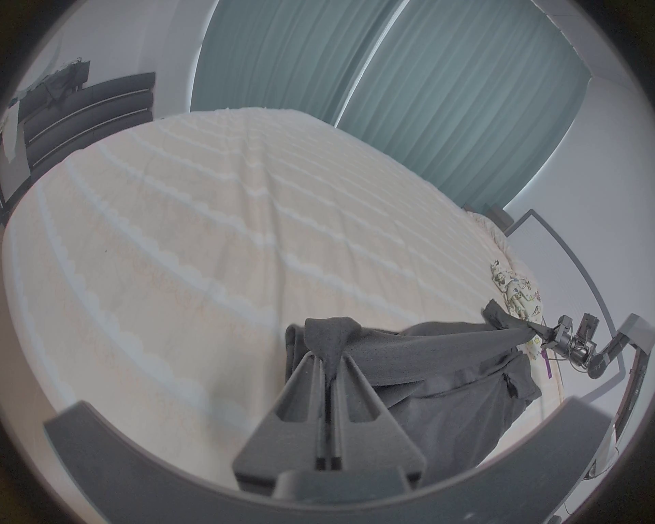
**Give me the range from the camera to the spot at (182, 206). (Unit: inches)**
6.7 inches

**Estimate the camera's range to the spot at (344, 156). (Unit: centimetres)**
55.6 centimetres

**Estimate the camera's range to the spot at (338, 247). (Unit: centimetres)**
24.0 centimetres

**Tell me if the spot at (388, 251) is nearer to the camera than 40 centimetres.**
yes

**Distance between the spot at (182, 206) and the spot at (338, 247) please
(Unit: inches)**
8.2 inches

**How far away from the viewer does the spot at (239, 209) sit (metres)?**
0.205 metres

